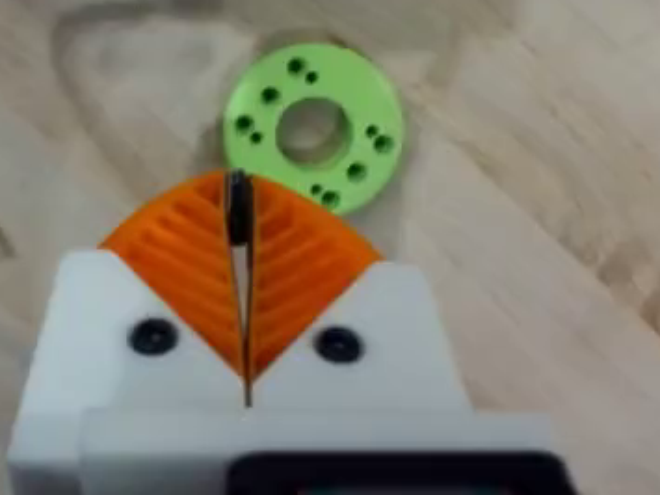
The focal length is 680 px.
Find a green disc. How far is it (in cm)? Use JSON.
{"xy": [303, 73], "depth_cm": 32.6}
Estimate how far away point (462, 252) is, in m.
0.366
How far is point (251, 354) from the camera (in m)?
0.146
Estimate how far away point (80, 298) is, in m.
0.148
